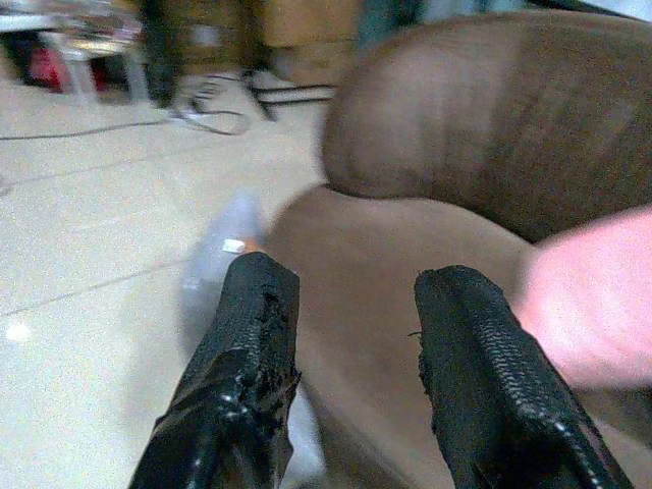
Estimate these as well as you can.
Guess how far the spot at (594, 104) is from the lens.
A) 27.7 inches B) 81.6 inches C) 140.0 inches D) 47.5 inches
A
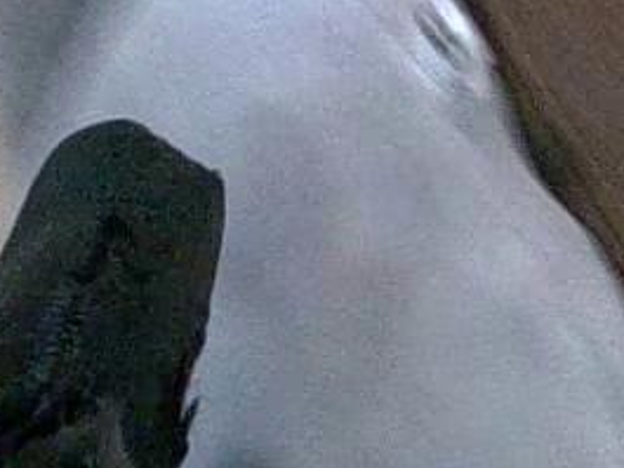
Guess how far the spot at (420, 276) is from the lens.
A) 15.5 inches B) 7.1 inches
B
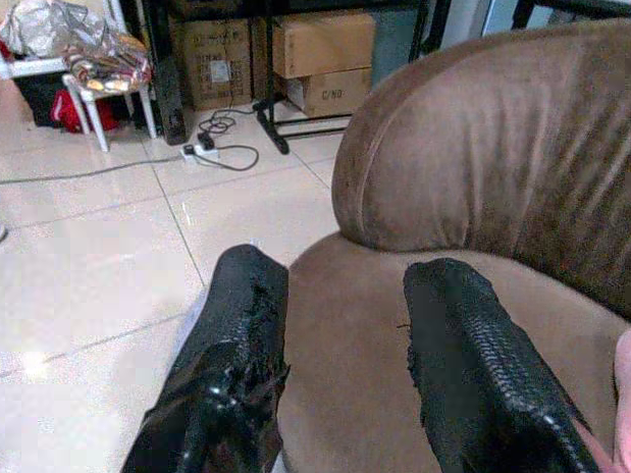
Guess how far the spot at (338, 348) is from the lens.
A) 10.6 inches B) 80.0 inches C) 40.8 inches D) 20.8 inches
D
